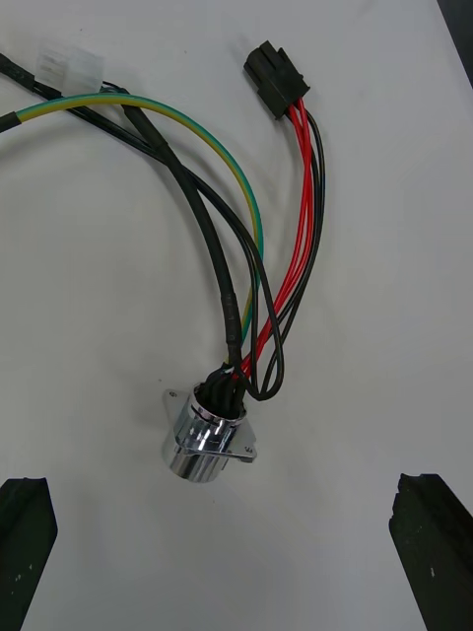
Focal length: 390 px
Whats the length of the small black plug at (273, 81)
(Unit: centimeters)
2.5 cm

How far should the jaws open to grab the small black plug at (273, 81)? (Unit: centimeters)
1.7 cm

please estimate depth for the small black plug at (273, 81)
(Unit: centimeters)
15.2 cm

